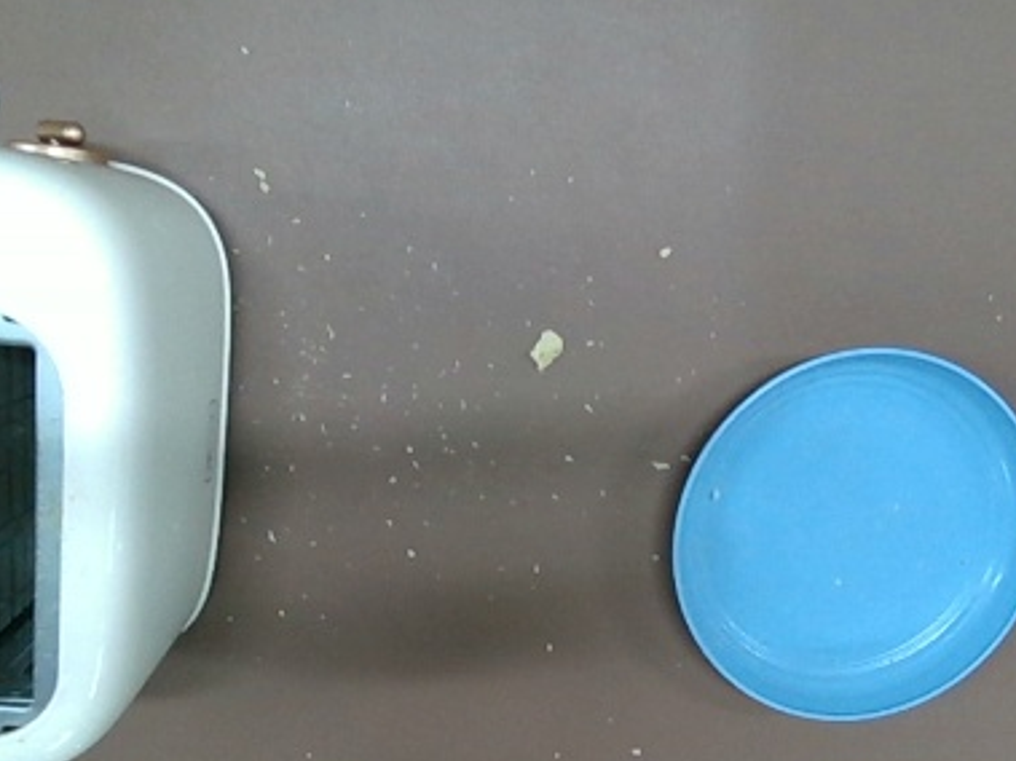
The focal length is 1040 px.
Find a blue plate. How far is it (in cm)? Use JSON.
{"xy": [861, 523], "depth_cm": 54.9}
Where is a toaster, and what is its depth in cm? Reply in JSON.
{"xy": [44, 277], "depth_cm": 33.3}
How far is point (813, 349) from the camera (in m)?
0.530
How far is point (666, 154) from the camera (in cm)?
50.1
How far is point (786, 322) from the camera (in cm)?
52.6
